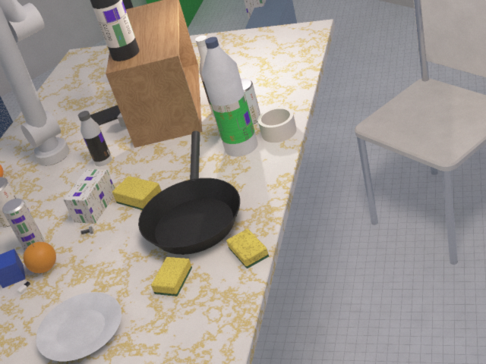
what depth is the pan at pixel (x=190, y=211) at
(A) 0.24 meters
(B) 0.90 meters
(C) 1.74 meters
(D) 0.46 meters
C
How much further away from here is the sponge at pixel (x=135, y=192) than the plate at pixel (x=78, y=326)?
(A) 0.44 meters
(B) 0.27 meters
B
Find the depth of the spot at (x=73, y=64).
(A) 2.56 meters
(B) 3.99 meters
A
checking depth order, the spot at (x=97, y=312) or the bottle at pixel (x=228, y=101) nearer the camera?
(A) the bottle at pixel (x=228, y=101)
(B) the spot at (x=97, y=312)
B
